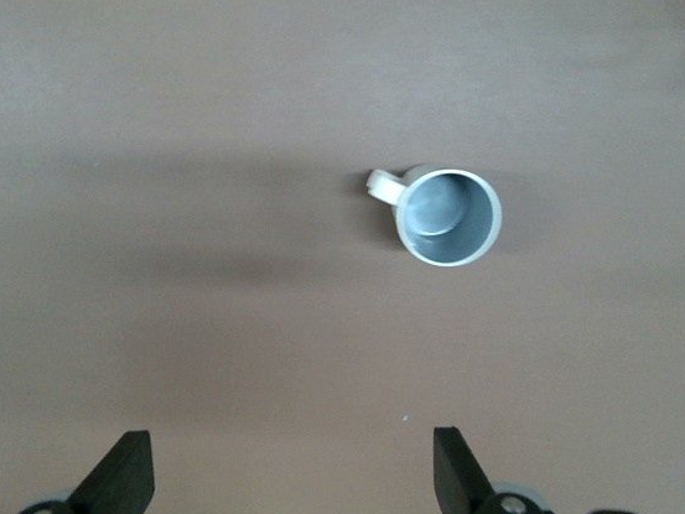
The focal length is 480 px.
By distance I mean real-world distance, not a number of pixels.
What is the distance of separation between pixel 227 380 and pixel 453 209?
1.041 feet

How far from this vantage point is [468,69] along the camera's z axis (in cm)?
45.1

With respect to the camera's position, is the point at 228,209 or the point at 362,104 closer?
the point at 362,104

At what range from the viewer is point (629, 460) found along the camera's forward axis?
56.9cm

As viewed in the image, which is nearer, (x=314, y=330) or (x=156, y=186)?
(x=156, y=186)

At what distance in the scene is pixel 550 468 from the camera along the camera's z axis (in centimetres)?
57.4

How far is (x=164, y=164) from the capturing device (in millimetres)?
481

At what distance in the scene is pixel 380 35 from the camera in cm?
44.4

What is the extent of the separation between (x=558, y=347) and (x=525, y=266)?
10.3 centimetres

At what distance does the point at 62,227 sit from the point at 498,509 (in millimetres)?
526

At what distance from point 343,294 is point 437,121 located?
199 millimetres

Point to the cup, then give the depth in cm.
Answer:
(447,214), 48.9 cm

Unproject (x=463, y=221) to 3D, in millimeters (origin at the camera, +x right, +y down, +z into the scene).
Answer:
(120, -36, 479)

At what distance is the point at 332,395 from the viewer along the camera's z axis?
553mm

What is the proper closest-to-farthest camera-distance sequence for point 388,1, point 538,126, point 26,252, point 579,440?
point 388,1 < point 538,126 < point 26,252 < point 579,440

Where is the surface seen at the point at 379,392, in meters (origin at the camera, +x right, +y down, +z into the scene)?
(0.042, 0.155, 0.550)

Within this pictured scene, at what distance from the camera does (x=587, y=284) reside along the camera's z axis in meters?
0.508

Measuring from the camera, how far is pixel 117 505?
121mm
